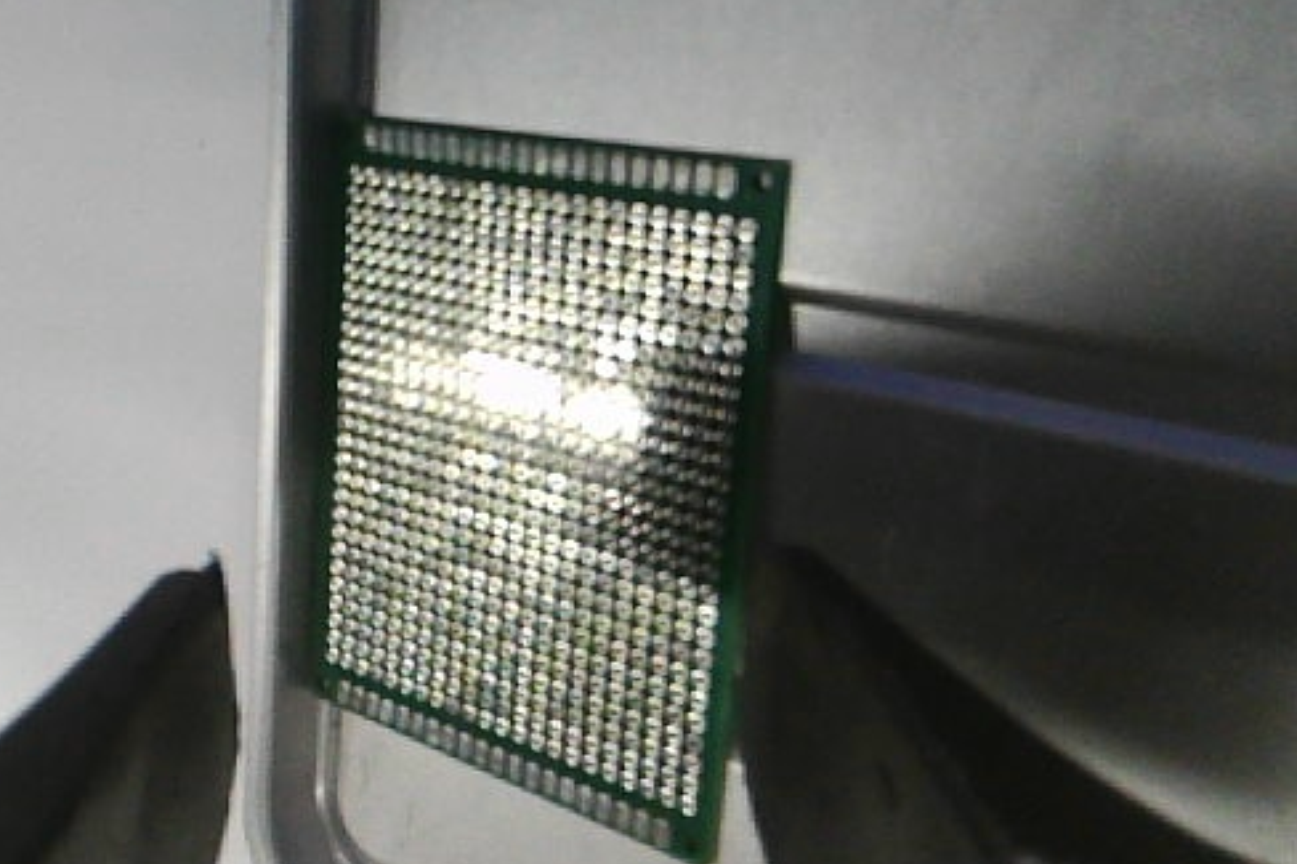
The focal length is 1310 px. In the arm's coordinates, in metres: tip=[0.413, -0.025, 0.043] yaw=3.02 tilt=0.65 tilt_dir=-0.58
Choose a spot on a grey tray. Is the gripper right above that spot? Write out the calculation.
Grey tray: at (1013, 17)
Spot straight below the gripper: (670, 559)
Gap right in the picture ≈ 0.036 m
Gap up in the picture ≈ 0.056 m
Picture right, in the arm's axes = (cos(yaw), sin(yaw)) = (cos(3.02), sin(3.02)) = (-0.993, 0.121)
Picture up, in the arm's axes = (-sin(yaw), cos(yaw)) = (-0.121, -0.993)
Move = gap right × picture right + gap up × picture up = 0.036 × (-0.993, 0.121) + 0.056 × (-0.121, -0.993) = (-0.043, -0.051) m
Target = tip + move = (0.413, -0.025) + (-0.043, -0.051) = (0.370, -0.076) m
Distance to move = √((-0.043)² + (-0.051)²) = 0.067 m
Lined up (within 0.02 m)? 0.067 ≥ 0.02, so no
